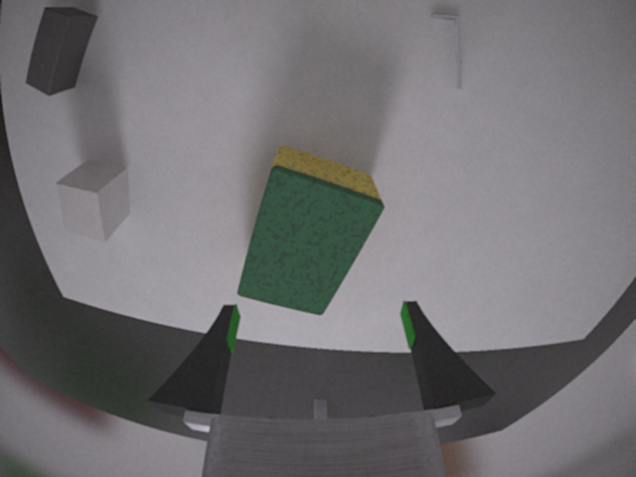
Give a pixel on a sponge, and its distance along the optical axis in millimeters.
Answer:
(308, 231), 153 millimeters

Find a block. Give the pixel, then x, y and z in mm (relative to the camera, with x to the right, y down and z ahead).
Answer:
(64, 50), at (-148, -110, 95)

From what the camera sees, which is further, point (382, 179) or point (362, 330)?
point (362, 330)

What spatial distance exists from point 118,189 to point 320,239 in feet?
0.463

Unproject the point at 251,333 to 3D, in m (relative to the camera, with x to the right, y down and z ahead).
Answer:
(-0.066, 0.095, 0.273)

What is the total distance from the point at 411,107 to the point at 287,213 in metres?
0.095

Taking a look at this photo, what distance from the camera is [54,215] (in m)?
0.186

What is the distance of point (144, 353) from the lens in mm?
1779

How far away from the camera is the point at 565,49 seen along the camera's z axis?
0.376 ft

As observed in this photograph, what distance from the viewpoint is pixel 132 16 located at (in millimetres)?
109

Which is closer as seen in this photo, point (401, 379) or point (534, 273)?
point (534, 273)

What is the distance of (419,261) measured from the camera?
220 millimetres

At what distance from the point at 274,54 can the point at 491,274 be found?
0.248 m

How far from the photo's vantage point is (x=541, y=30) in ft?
0.365

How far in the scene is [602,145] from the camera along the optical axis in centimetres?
15.2

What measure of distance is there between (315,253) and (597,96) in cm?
25.3

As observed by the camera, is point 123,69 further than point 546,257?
No

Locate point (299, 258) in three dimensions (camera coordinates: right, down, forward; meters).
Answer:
(-0.011, 0.012, 0.165)

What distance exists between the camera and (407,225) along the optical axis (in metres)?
0.200
